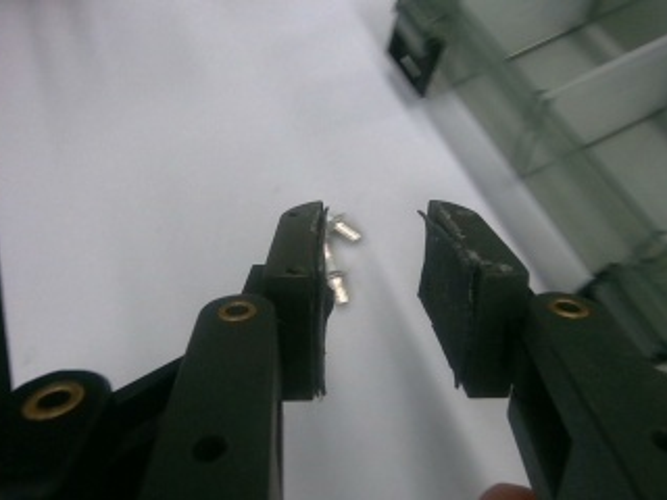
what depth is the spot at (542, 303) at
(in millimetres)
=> 74 millimetres.
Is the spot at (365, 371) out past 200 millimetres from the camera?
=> No.
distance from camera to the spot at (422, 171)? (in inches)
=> 6.7 inches.
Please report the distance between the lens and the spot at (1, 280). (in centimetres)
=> 18.9 centimetres.
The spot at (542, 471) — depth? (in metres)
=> 0.066 metres.
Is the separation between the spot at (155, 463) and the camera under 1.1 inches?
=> No.
